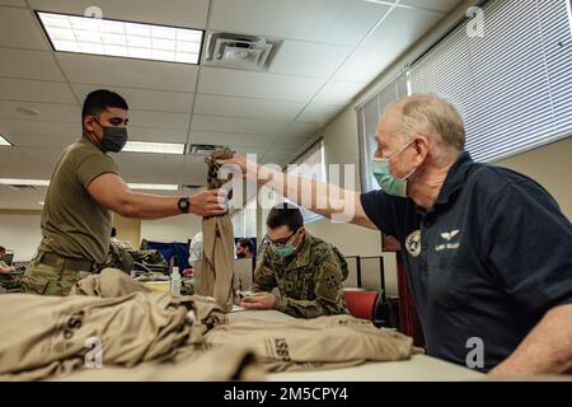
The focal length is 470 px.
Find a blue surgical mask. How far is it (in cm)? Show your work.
Pixel: (388, 177)
Edges: (383, 158), (399, 196)
Apparent span = √((399 - 383)² + (196 - 158)²) = 41 px
True span ≈ 13.6 cm
Depth = focal length · true span / apparent span = 470 · 13.6 / 41 = 155.9 cm
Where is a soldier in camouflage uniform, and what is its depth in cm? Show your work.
Pixel: (95, 201)
Edges: (45, 293), (126, 102)
Apparent span = √((126 - 45)² + (293 - 102)²) = 207 px
True span ≈ 79.5 cm
Depth = focal length · true span / apparent span = 470 · 79.5 / 207 = 180.5 cm
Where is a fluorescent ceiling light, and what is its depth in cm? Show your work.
Pixel: (122, 38)
Edges: (43, 27), (200, 48)
Apparent span = √((200 - 43)² + (48 - 27)²) = 158 px
True span ≈ 96.8 cm
Depth = focal length · true span / apparent span = 470 · 96.8 / 158 = 287.9 cm
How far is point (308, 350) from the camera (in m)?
1.031
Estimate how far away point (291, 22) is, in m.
2.741
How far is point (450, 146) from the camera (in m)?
1.425
